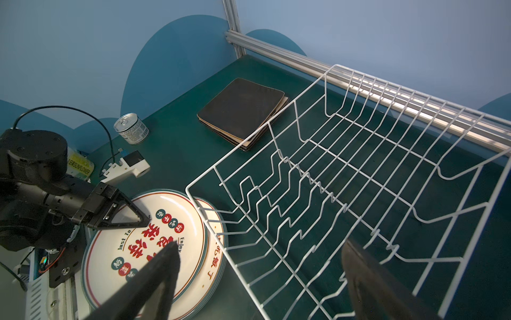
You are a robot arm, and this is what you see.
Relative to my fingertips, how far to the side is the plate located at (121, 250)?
left by 26.0 cm

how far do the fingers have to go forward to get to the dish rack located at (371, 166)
~26.2 cm

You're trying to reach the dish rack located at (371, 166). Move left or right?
right

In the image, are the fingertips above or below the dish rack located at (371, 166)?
below

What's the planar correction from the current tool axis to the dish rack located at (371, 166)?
right by 25.1 cm, down by 12.3 cm

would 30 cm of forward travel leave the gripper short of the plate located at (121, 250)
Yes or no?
no

